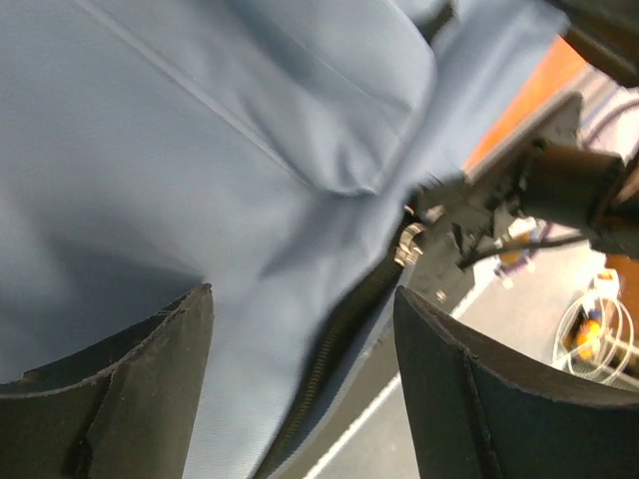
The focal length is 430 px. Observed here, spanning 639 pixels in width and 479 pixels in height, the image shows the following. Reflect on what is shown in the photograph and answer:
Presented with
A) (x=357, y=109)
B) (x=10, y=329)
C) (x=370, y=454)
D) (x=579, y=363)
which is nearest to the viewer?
(x=10, y=329)

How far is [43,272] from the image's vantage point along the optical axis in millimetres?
135

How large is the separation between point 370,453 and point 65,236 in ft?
0.991

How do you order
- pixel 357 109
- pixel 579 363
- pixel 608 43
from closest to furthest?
pixel 357 109, pixel 608 43, pixel 579 363

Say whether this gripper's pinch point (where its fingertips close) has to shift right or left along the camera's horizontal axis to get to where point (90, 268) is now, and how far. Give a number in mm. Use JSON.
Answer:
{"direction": "left", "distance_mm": 72}

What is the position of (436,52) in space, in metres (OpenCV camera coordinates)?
(0.046, -0.074, 0.171)

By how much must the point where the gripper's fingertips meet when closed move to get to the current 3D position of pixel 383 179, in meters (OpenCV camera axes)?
(0.032, -0.043, 0.028)

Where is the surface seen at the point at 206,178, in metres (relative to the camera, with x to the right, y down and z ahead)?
(-0.041, -0.022, 0.156)

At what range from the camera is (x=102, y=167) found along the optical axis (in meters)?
0.134

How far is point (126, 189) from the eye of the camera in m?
0.141

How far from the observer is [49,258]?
0.134m

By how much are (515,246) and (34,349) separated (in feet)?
1.210

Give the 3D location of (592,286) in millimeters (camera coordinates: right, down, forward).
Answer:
(446, 78, 715)

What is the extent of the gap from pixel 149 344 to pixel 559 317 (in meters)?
0.679

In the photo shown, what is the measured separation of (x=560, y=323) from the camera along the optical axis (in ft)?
2.155

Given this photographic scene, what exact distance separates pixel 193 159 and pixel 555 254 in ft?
1.642

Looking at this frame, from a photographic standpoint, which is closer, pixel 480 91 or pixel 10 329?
pixel 10 329

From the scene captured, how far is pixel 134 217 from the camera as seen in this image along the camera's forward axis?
145mm

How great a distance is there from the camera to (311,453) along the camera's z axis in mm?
283

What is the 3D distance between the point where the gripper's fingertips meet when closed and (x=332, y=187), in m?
0.050

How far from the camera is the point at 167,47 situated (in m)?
0.135

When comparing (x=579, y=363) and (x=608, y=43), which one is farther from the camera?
(x=579, y=363)

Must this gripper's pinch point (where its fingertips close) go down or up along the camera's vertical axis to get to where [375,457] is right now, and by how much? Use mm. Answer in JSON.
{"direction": "down", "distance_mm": 163}

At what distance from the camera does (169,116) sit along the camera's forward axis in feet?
0.466

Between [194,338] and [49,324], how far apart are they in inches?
2.30

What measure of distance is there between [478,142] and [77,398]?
182 millimetres
